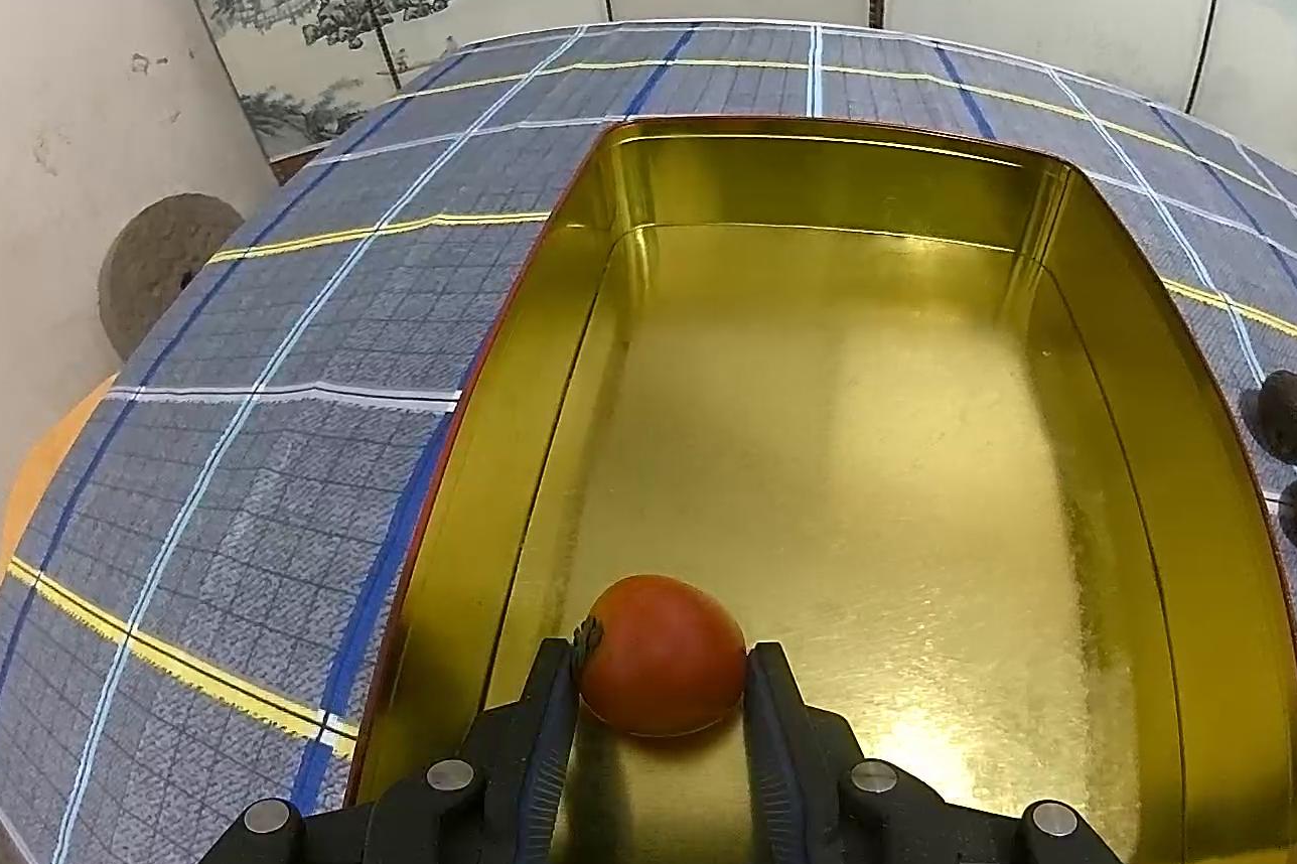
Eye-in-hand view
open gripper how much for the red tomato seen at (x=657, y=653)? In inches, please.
Around 1.3 inches, I'd say.
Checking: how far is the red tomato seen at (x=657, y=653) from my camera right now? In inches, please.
4.3 inches or so.
